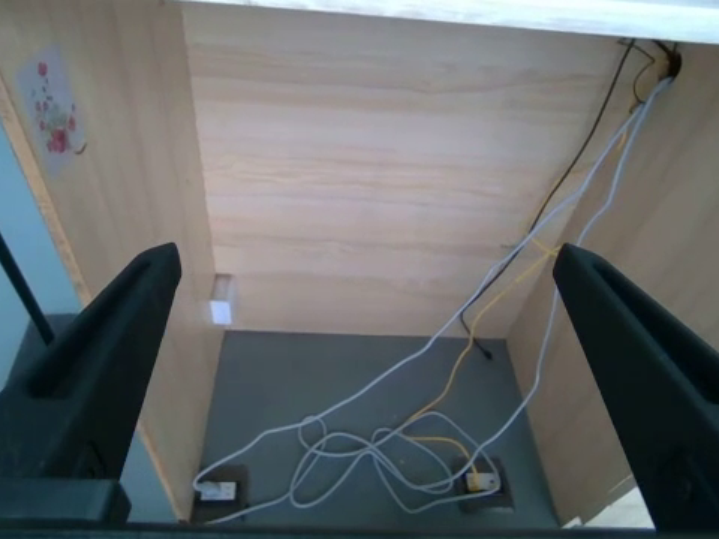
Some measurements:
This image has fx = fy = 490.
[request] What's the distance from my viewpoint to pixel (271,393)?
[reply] About 43.1 inches.
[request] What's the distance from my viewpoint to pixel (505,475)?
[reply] About 41.7 inches.
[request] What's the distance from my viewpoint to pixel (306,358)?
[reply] About 45.8 inches.
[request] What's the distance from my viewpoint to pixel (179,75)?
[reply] About 27.8 inches.
